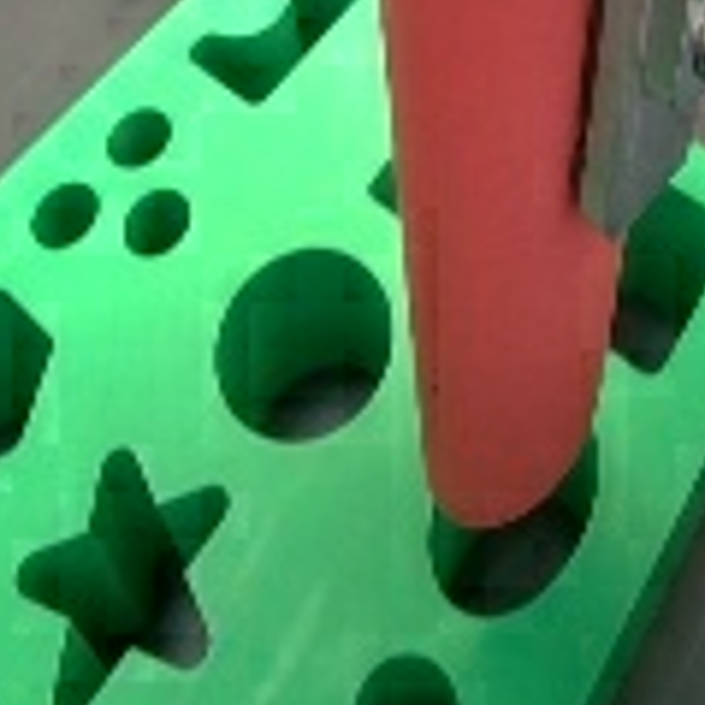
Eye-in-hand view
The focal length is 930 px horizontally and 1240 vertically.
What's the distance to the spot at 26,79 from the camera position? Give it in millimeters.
The depth is 424 millimeters.
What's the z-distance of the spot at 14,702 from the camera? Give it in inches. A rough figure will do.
Estimated at 10 inches.
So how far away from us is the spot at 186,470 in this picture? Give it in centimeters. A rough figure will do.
Depth: 27 centimeters.
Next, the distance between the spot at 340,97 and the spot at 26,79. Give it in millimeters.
I get 176 millimeters.
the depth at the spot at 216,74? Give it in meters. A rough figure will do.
Maybe 0.35 meters.
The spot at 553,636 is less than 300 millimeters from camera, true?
yep
